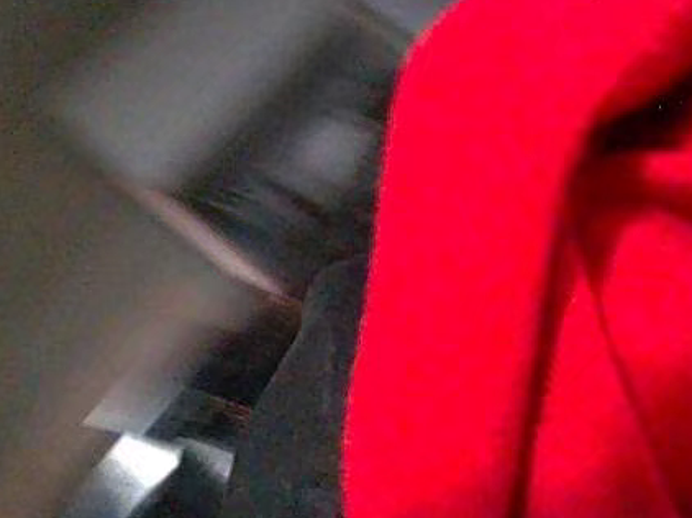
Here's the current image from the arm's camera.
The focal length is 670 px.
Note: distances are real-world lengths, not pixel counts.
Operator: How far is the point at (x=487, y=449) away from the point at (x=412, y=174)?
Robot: Roughly 23 millimetres.
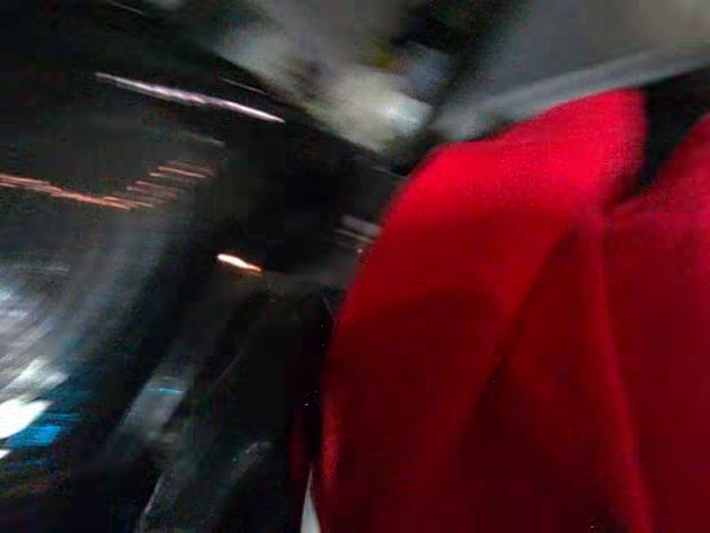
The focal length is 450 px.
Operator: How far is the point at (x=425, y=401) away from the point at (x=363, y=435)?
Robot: Roughly 11 millimetres.
